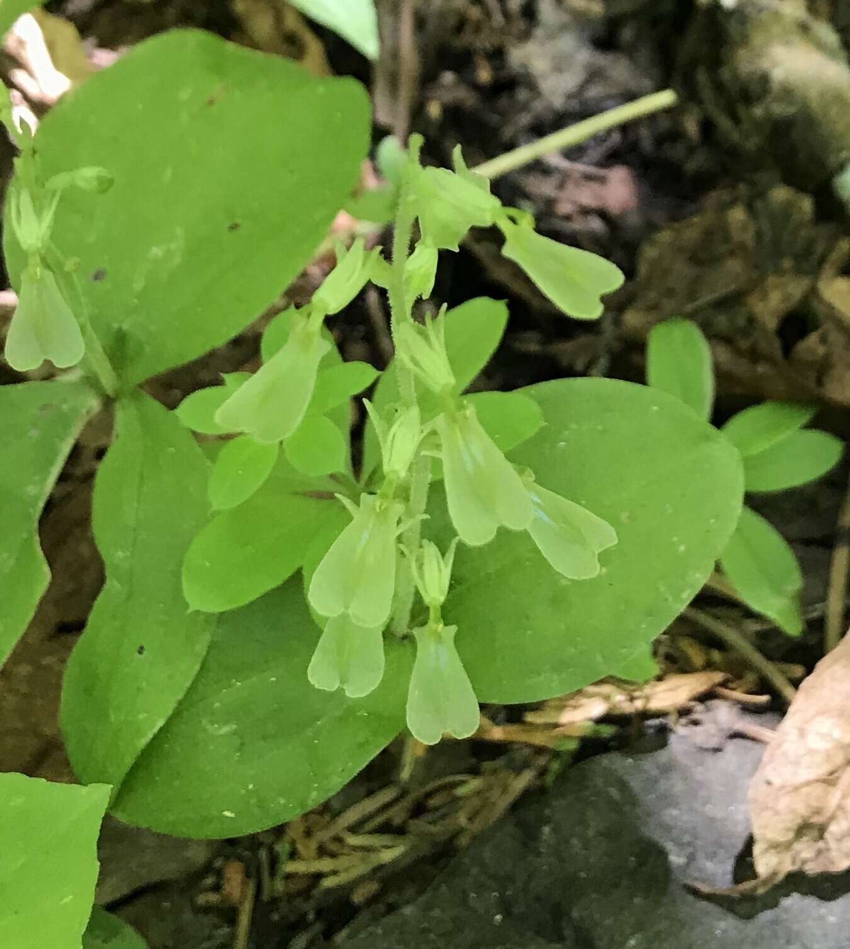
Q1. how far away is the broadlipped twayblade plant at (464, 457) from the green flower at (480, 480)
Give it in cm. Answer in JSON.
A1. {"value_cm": 0.2}

